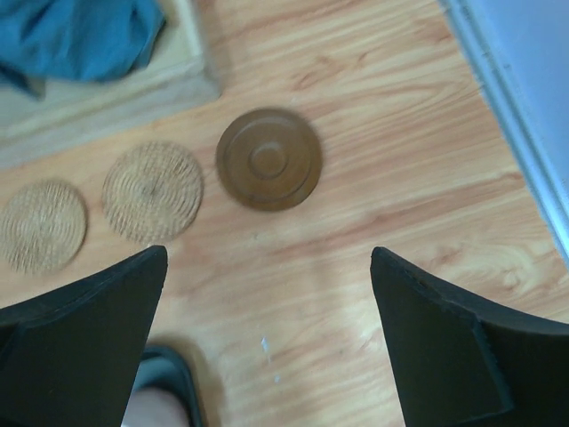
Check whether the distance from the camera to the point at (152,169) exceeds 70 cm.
nope
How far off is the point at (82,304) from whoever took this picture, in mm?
Maybe 87 mm.
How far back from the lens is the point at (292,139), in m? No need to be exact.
The point at (292,139) sits about 0.35 m away.
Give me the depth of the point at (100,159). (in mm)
Approximately 374 mm.
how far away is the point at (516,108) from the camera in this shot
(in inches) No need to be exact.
Approximately 14 in.
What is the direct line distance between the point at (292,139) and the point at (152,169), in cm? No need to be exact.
They're about 15 cm apart.
